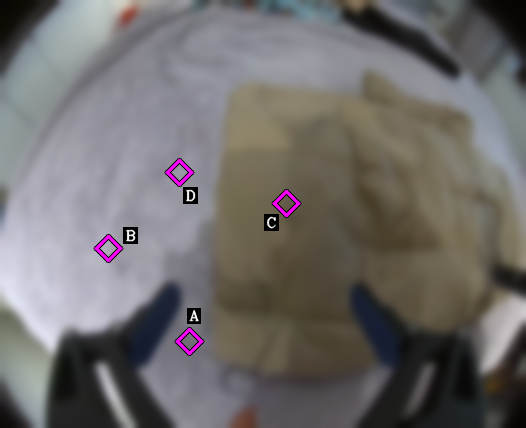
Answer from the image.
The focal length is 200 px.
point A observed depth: 152 millimetres
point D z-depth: 203 millimetres
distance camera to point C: 146 millimetres
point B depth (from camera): 175 millimetres
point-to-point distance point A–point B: 133 millimetres
